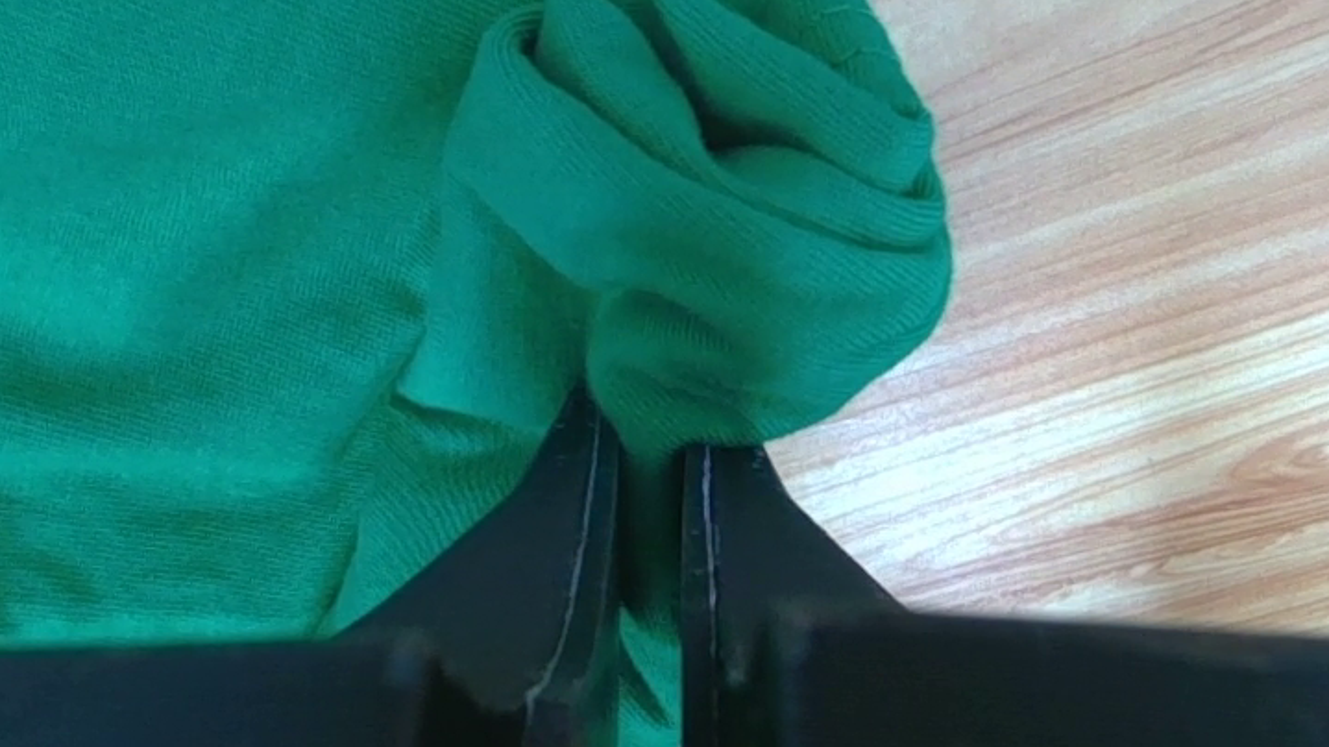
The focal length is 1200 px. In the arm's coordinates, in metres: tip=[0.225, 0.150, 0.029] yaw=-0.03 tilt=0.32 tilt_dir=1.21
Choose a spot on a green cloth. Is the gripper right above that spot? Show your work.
Green cloth: pixel (98, 193)
Where the gripper would land: (630, 351)
Offset right in the image ≈ -0.061 m
Offset up in the image ≈ 0.031 m
Image right, in the arm's axes = (cos(yaw), sin(yaw)) = (cos(-0.03), sin(-0.03)) = (1.000, -0.030)
Image up, in the arm's axes = (-sin(yaw), cos(yaw)) = (0.030, 1.000)
Move = offset right * image right + offset up * image up = -0.061 * (1.000, -0.030) + 0.031 * (0.030, 1.000) = (-0.060, 0.033) m
Goal = tip + move = (0.225, 0.150) + (-0.060, 0.033) = (0.165, 0.183) m
Length of the move = sqrt((-0.060)^2 + 0.033^2) = 0.068 m
Lined up (within 0.02 m)? 0.068 >= 0.02, so no
